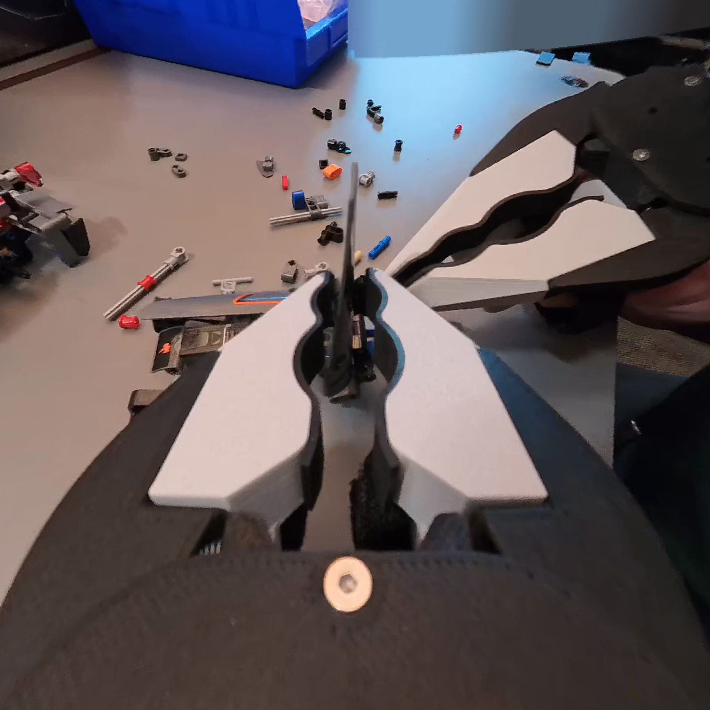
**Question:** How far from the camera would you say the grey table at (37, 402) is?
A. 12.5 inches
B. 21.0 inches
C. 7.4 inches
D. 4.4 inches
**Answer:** C

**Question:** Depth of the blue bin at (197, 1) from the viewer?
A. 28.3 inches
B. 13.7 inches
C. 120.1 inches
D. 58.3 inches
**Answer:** B

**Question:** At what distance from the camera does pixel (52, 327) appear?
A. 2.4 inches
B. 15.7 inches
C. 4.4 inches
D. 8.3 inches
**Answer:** D

